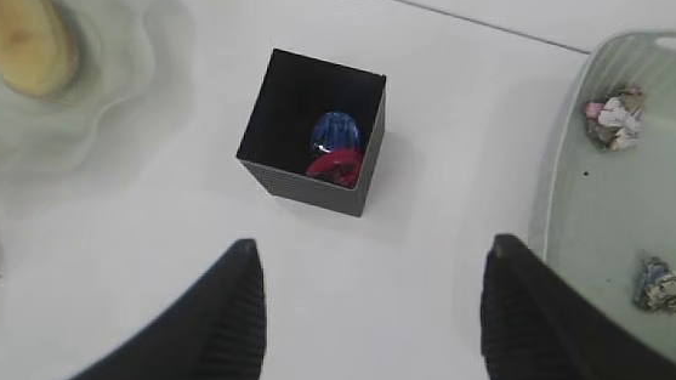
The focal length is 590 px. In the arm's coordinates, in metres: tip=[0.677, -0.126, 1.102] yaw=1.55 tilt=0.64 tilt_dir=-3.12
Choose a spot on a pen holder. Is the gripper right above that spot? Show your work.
Pen holder: pixel (313, 151)
Where the gripper would land: (376, 256)
Error right in the image ≈ -0.046 m
Error up in the image ≈ 0.076 m
Image right, in the arm's axes = (cos(yaw), sin(yaw)) = (cos(1.55), sin(1.55)) = (0.021, 1.000)
Image up, in the arm's axes = (-sin(yaw), cos(yaw)) = (-1.000, 0.021)
Move = error right × image right + error up × image up = -0.046 × (0.021, 1.000) + 0.076 × (-1.000, 0.021) = (-0.077, -0.044) m
Target = tip + move = (0.677, -0.126) + (-0.077, -0.044) = (0.600, -0.170) m
Distance to move = √((-0.077)² + (-0.044)²) = 0.089 m
Lined up (within 0.02 m)? 0.089 ≥ 0.02, so no
